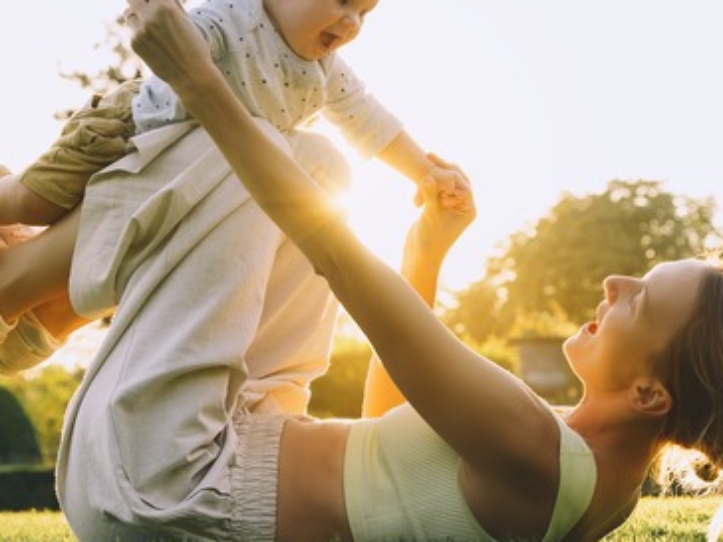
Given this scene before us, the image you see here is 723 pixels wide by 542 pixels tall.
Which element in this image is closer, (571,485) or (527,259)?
(571,485)

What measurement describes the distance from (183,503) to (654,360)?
3.65 feet

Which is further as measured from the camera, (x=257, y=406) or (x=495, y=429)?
(x=257, y=406)

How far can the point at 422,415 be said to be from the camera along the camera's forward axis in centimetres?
269

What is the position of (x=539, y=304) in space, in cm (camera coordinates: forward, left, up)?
(4760, -642, -121)

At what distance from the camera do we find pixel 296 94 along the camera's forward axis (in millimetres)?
3708

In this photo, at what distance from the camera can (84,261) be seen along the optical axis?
334 centimetres

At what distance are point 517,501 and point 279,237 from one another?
0.83 m

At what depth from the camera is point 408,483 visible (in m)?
2.91

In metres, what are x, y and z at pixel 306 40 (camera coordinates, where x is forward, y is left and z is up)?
(3.64, 0.15, 0.64)

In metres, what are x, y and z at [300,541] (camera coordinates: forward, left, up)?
(2.99, 0.14, -0.61)

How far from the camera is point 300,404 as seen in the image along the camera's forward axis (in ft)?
11.0

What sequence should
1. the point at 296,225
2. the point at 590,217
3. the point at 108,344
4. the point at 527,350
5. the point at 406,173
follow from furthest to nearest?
the point at 590,217 > the point at 527,350 > the point at 406,173 > the point at 108,344 > the point at 296,225

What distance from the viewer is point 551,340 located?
65.8 ft

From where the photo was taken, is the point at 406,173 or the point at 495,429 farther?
the point at 406,173

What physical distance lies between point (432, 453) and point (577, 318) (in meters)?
44.9

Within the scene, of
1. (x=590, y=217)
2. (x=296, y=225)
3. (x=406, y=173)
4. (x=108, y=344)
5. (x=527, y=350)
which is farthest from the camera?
(x=590, y=217)

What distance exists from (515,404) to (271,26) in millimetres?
1430

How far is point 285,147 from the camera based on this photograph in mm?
2633

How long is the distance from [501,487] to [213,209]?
900mm

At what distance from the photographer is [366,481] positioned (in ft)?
9.66

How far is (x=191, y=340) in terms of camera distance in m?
2.91

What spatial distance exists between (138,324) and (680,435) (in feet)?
4.24
